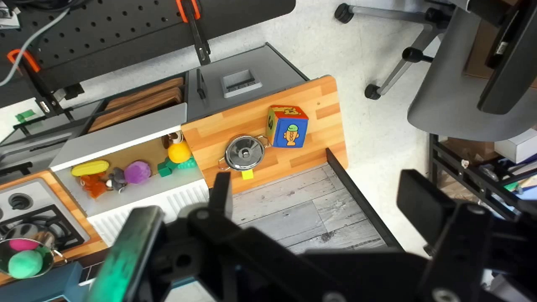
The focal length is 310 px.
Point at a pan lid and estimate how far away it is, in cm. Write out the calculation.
Position in the image: (245, 150)
Endpoints: (225, 153), (264, 153)
Apparent span = 264 - 225 = 39 px
Actual span ≈ 9.9 cm
Depth = focal length · actual span / apparent span = 310 · 9.9 / 39 = 78.7 cm
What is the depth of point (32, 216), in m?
0.744
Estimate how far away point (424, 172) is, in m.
1.701
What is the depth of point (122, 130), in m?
0.828
